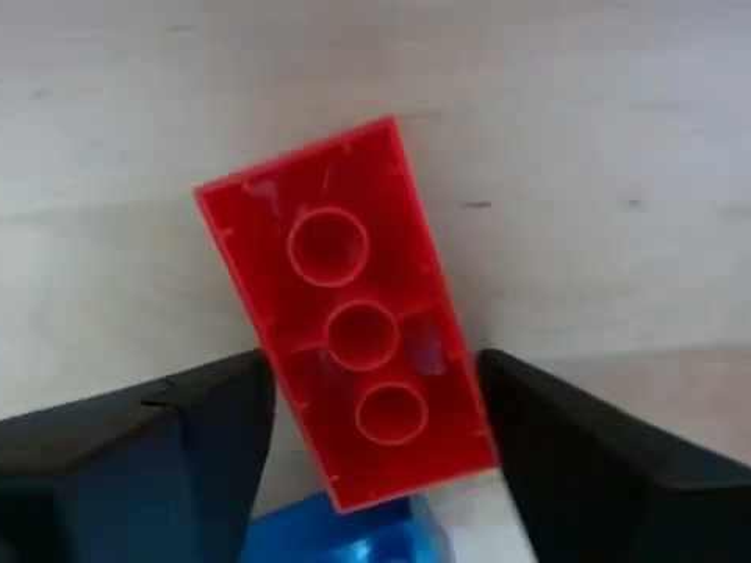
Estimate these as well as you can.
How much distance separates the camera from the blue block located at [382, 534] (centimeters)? Roughly 10.4 centimeters.
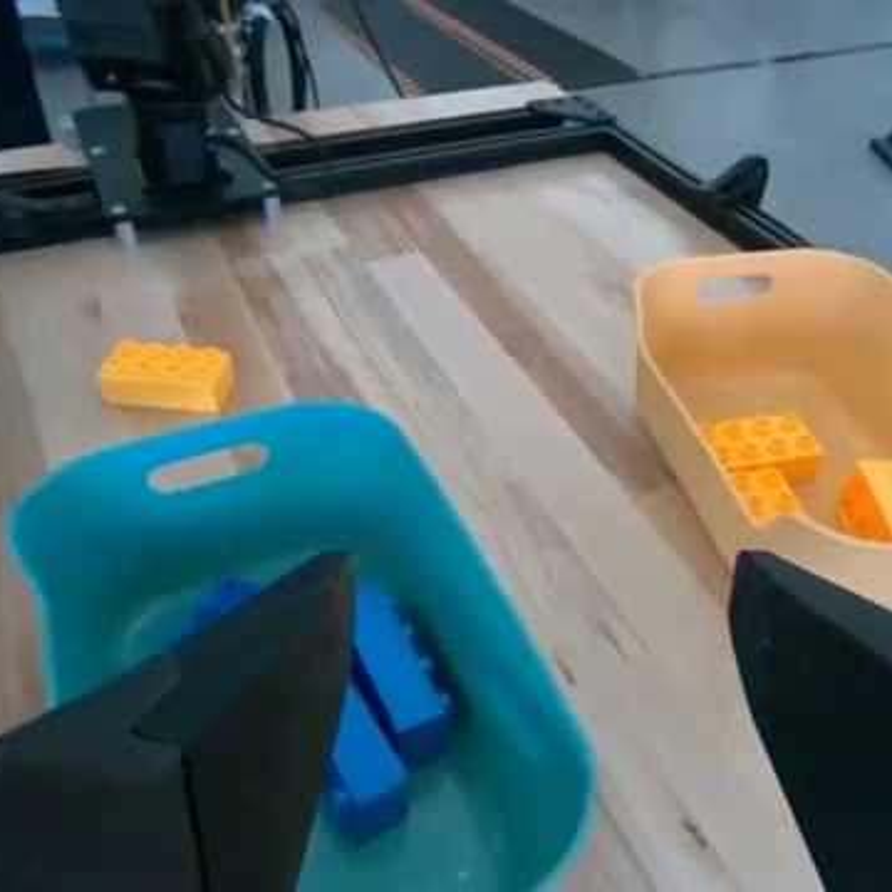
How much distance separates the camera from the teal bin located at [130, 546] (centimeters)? Roughly 32.0 centimeters.
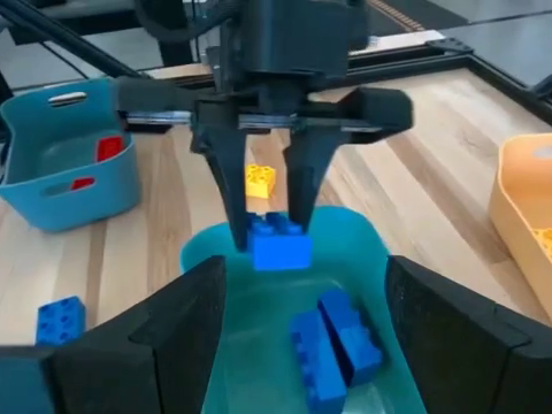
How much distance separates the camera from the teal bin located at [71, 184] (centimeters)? Roughly 35.9 centimeters.
